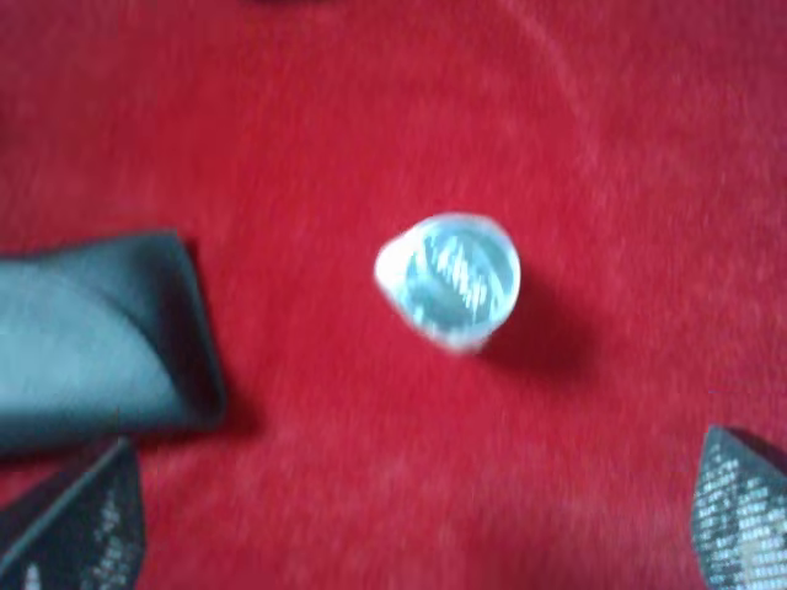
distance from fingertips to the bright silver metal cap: 8.1 cm
